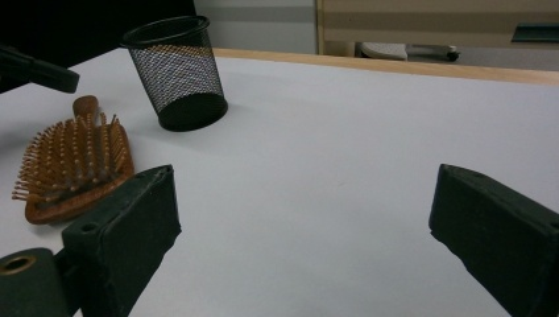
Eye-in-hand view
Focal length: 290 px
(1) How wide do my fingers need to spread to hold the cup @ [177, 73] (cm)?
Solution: Around 7.6 centimetres across.
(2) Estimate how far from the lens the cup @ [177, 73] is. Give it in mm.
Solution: 281 millimetres, roughly.
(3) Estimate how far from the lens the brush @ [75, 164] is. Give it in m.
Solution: That's 0.235 metres.
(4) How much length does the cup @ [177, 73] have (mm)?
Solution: I make the cup @ [177, 73] about 125 millimetres.
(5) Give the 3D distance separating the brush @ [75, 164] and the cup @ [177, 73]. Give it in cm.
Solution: roughly 12.1 centimetres
